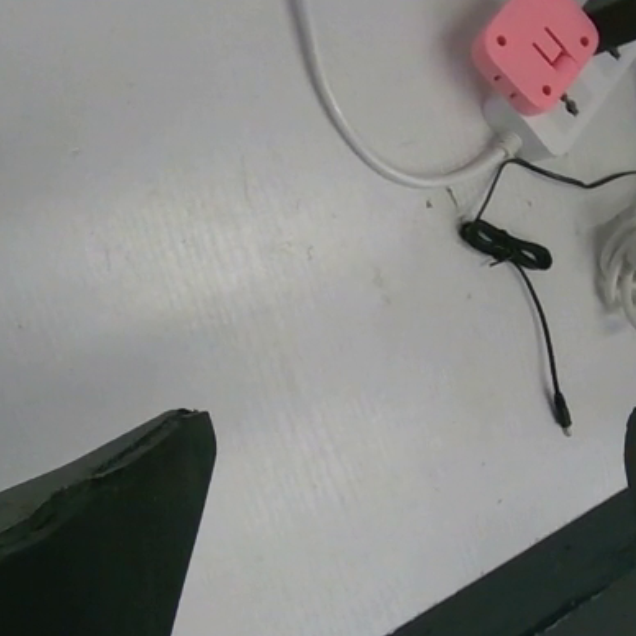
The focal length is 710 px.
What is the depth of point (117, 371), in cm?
33.5
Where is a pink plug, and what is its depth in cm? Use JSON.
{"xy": [536, 43], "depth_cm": 38.2}
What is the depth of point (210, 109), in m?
0.347
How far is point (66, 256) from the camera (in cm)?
32.1
